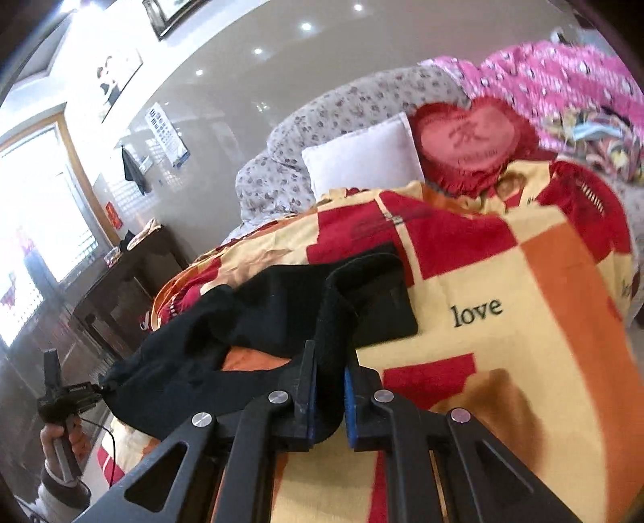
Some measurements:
The camera sees point column 401, row 174 at a depth of 67.4 cm.
Checking point column 301, row 171 against point column 137, row 190, the farther from the camera turns out to be point column 137, row 190.
In this image, point column 404, row 87 is behind point column 380, row 204 by roughly 19.9 cm.
The z-distance from the camera to point column 368, row 248 is 29.2 cm.
As far as I can tell, point column 177, row 369 is 33.1 cm from the camera.
The direct distance between point column 380, row 204 and point column 177, row 369 works out to 46.7 cm.
